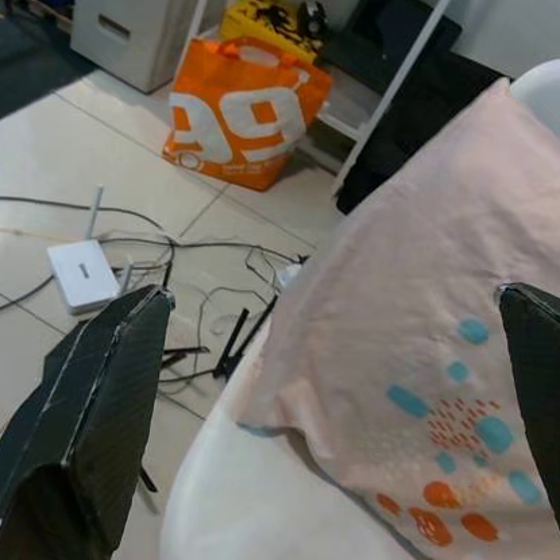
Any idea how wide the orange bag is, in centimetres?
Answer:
33.3 centimetres
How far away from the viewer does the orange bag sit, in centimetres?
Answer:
128.7 centimetres
